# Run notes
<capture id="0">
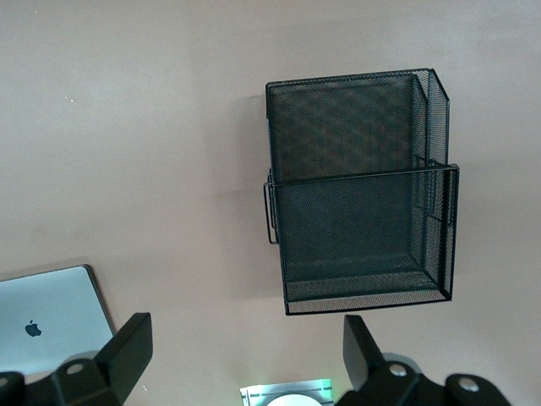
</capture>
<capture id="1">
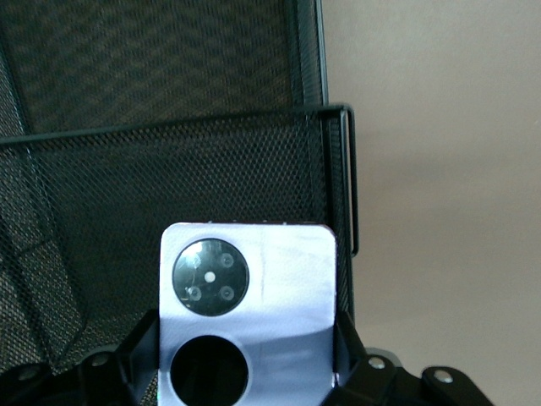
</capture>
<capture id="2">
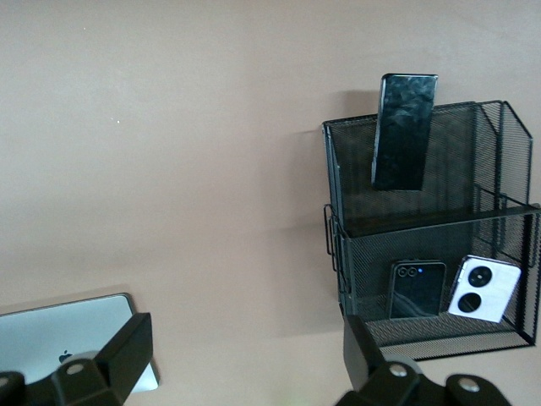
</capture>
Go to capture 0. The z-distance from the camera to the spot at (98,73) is 535 mm.
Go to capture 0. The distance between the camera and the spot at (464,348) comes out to 679 mm.
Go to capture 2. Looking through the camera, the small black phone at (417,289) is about 459 mm away.
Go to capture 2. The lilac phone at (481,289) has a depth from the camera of 443 mm.
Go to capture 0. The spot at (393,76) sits 534 mm from the camera.
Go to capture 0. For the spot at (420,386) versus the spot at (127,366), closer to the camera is the spot at (420,386).
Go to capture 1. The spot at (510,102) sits 320 mm from the camera.
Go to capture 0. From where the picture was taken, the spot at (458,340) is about 674 mm away.
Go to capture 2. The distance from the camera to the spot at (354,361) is 128 mm.
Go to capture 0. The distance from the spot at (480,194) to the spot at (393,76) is 270 mm.
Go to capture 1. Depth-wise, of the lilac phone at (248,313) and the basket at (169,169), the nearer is the lilac phone.
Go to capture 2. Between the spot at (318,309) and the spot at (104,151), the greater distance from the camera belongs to the spot at (318,309).
